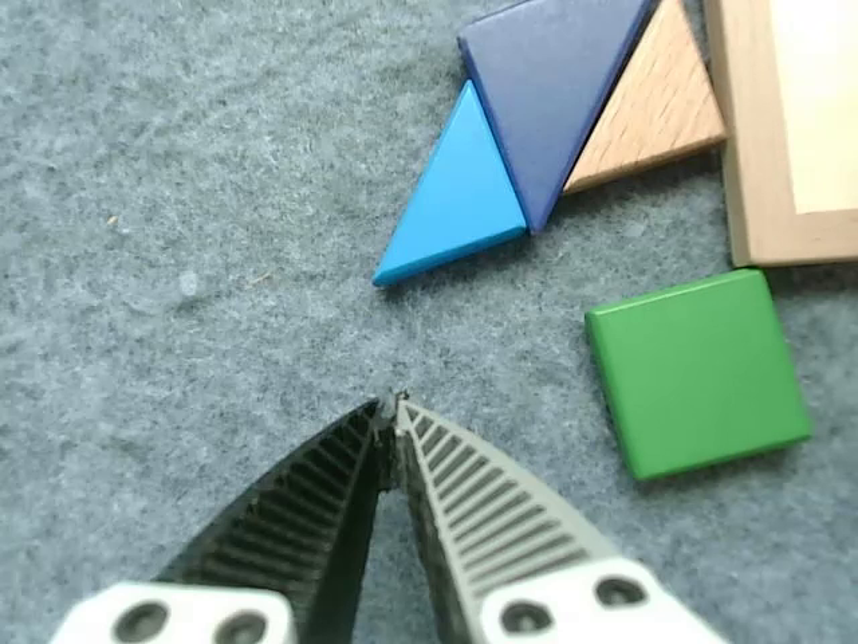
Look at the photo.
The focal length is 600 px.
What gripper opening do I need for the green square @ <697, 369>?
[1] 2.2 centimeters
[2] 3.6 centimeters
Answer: 2
